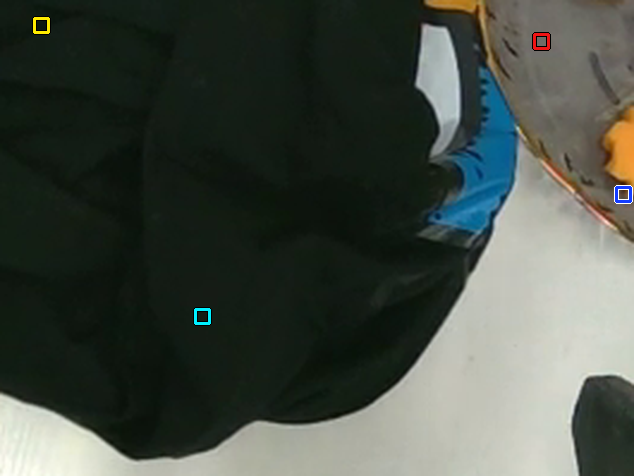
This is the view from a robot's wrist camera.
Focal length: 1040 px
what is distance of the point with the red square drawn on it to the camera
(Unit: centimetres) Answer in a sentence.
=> It's about 47.2 cm away.
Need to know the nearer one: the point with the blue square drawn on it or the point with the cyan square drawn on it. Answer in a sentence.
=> The point with the cyan square drawn on it, I think.
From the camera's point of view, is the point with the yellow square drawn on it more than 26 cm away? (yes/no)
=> yes
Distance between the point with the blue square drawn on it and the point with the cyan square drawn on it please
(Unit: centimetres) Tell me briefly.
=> Around 20.9 cm, point to point.
